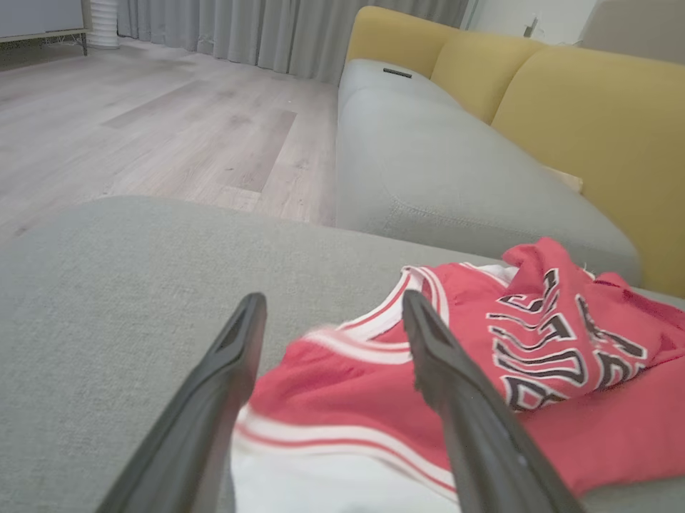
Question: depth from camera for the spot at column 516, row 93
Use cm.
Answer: 139.4 cm

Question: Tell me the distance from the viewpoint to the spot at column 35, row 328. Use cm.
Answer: 20.7 cm

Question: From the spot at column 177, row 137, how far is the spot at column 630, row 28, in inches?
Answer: 70.8 in

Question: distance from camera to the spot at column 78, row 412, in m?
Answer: 0.170 m

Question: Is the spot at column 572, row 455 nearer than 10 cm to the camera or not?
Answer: no

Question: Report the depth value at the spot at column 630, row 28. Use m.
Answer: 1.286 m

